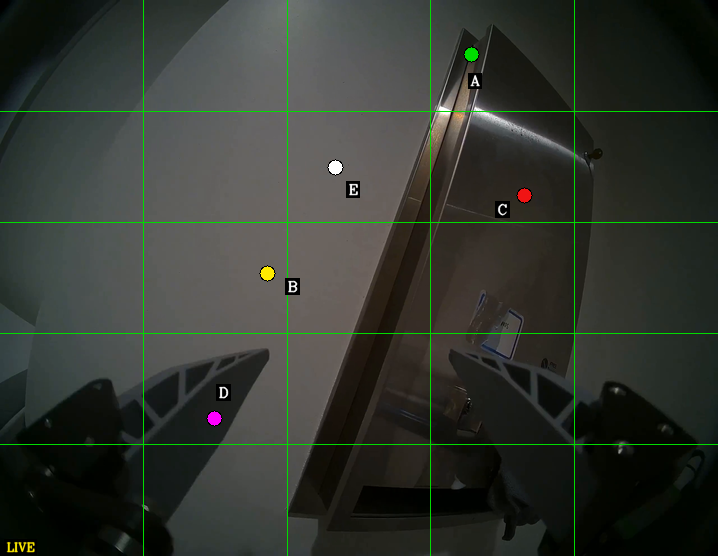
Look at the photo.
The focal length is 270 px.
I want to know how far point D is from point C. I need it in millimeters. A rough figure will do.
~383 mm

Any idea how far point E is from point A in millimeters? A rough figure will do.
~310 mm

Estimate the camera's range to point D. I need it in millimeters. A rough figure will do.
~77 mm

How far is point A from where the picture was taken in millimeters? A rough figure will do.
~358 mm

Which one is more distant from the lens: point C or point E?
Point C

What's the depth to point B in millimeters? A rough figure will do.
~249 mm

